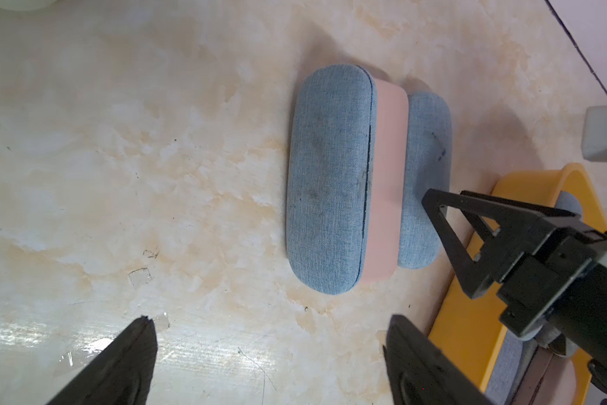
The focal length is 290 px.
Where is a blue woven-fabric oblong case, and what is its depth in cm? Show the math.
Location: (333, 124)
Edge pixels: (321, 291), (338, 65)
Apparent size = √((338 − 321)² + (291 − 65)²) = 227 px
Physical size ≈ 14.8 cm
Depth = focal length × physical size ÷ apparent size = 290 × 14.8 ÷ 227 = 18.9 cm
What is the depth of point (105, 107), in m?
0.177
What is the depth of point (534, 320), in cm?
17.8
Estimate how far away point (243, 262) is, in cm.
22.2
